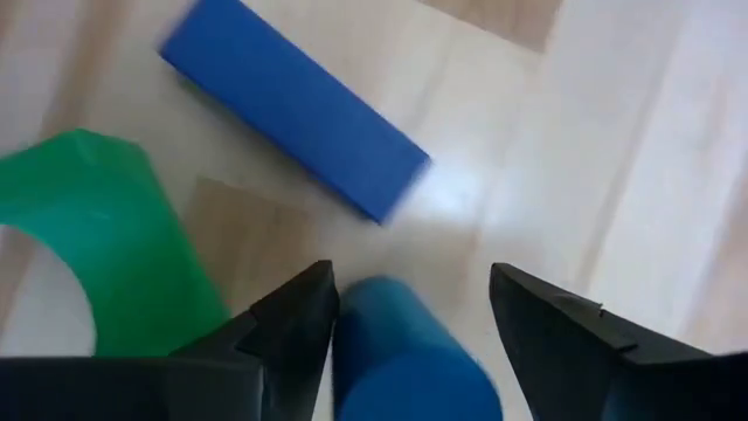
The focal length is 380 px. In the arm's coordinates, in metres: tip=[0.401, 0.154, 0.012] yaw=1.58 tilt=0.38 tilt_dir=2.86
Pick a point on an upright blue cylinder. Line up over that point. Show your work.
Upright blue cylinder: at (402, 363)
Spot straight below the gripper: (409, 270)
Error right in the image ≈ -0.012 m
Error up in the image ≈ -0.007 m
Image right, in the arm's axes = (cos(yaw), sin(yaw)) = (cos(1.58), sin(1.58)) = (-0.009, 1.000)
Image up, in the arm's axes = (-sin(yaw), cos(yaw)) = (-1.000, -0.009)
Move = error right × image right + error up × image up = -0.012 × (-0.009, 1.000) + (-0.007) × (-1.000, -0.009) = (0.007, -0.012) m
Goal = tip + move = (0.401, 0.154) + (0.007, -0.012) = (0.408, 0.142) m
Length of the move = √(0.007² + (-0.012)²) = 0.014 m
Lined up before moving (within 0.02 m)? 0.014 < 0.02, so yes
